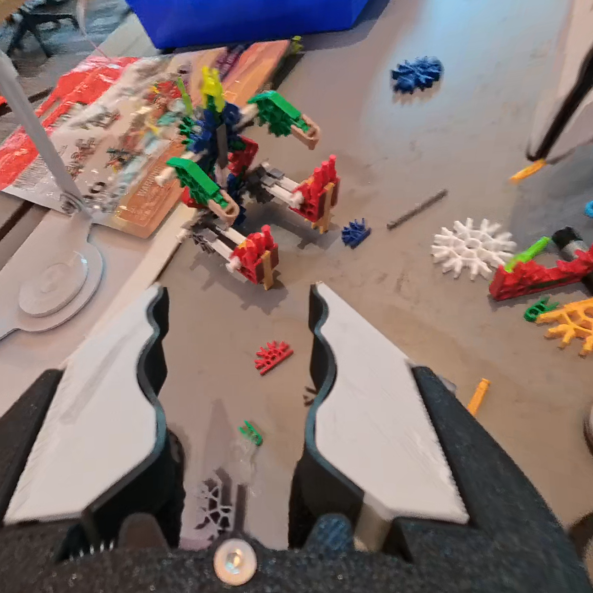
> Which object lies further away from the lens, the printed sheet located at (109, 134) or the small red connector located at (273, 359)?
the printed sheet
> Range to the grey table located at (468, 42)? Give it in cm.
32.8 cm
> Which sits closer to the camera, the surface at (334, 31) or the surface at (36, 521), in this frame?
the surface at (36, 521)
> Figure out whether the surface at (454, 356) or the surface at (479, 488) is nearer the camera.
the surface at (479, 488)
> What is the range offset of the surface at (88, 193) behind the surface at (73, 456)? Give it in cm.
27.2 cm
